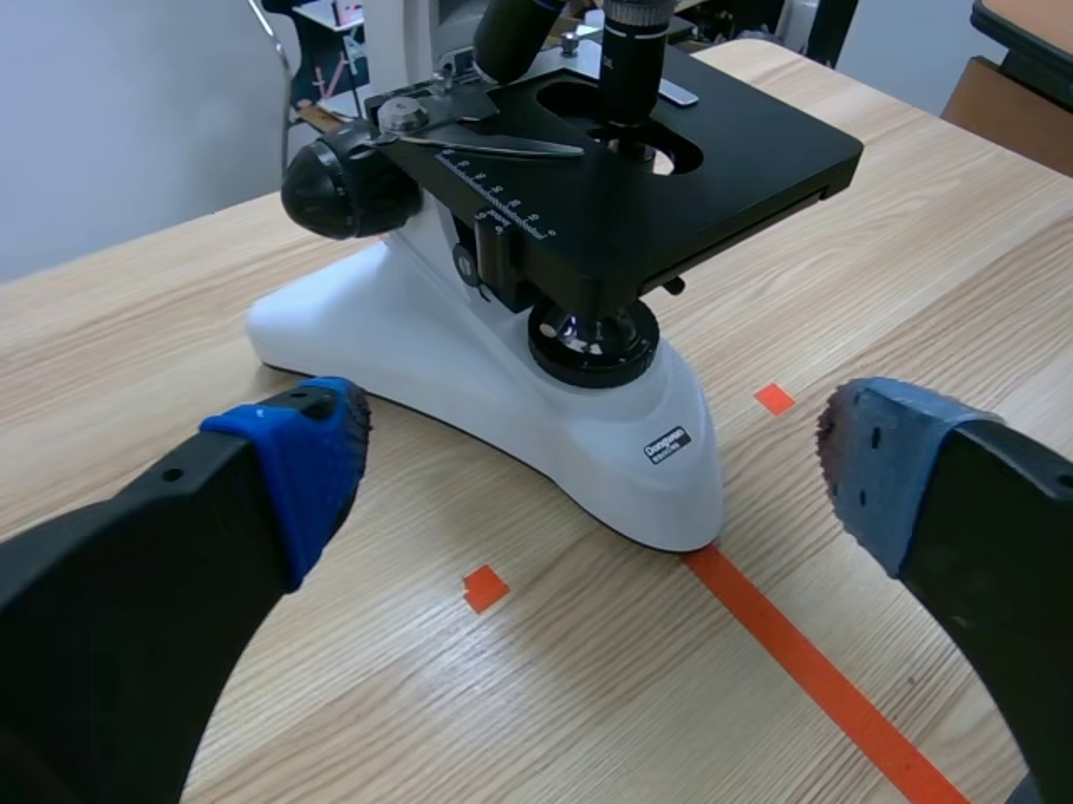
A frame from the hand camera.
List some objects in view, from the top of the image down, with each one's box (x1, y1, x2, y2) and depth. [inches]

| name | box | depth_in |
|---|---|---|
| white microscope | [248, 0, 862, 551] | 8.5 |
| orange tape | [754, 384, 795, 415] | 16.3 |
| orange tape | [684, 546, 967, 804] | 11.6 |
| orange tape | [463, 564, 510, 615] | 13.0 |

